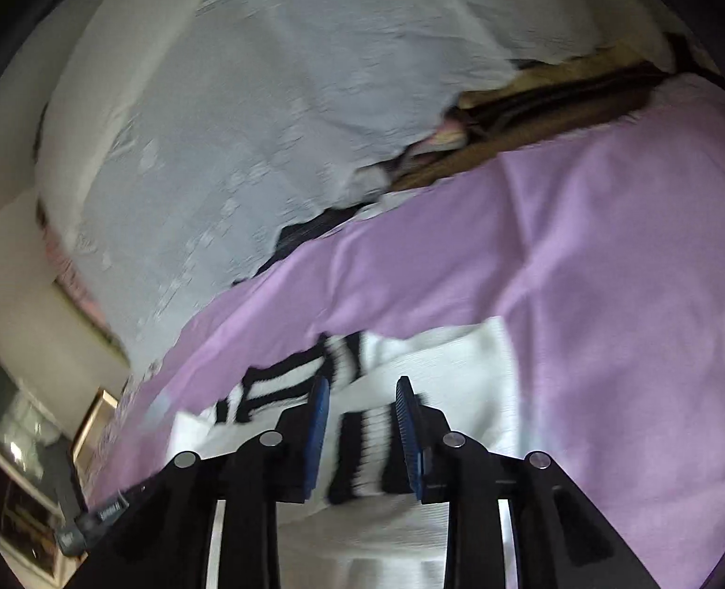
**Question:** i need the depth for the spot at (559, 353)
(A) 6.5 cm
(B) 3.0 cm
(C) 14.1 cm
**Answer:** (C)

**Question:** How do the purple cloth seen at (596, 274) and the spot at (466, 162) compare, which is closer to the camera?
(A) the spot at (466, 162)
(B) the purple cloth seen at (596, 274)
**Answer:** (B)

**Question:** Please give distance of the spot at (274, 74) from the purple cloth seen at (596, 274).
(A) 54.7 cm
(B) 94.8 cm
(C) 285.2 cm
(D) 164.5 cm
**Answer:** (A)

**Question:** Work out how far the spot at (415, 272) is from the camera's viewpoint.
(A) 17.1 cm
(B) 10.5 cm
(C) 28.0 cm
**Answer:** (C)

**Question:** Figure out the depth difference between the spot at (359, 246) and the closer spot at (400, 471)
(A) 15.4 cm
(B) 23.0 cm
(C) 34.4 cm
(D) 10.3 cm
**Answer:** (B)

**Question:** Compute the depth of the spot at (305, 381) in camera coordinates.
(A) 49.4 cm
(B) 27.0 cm
**Answer:** (B)

**Question:** Can you tell how far the spot at (274, 74) is from the camera?
(A) 8.5 cm
(B) 18.2 cm
(C) 83.1 cm
(D) 38.9 cm
**Answer:** (D)

